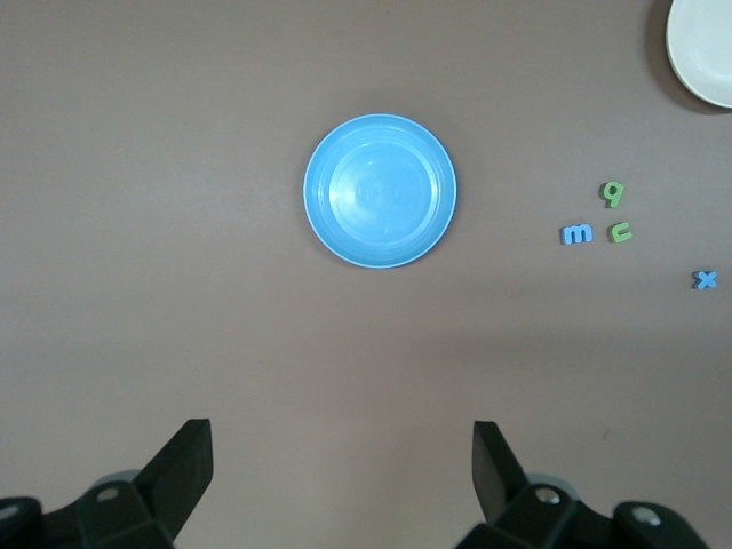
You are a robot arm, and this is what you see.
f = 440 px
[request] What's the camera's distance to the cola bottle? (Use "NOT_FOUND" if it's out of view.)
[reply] NOT_FOUND
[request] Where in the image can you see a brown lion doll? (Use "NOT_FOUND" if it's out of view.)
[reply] NOT_FOUND
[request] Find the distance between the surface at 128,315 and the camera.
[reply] ~0.624 metres
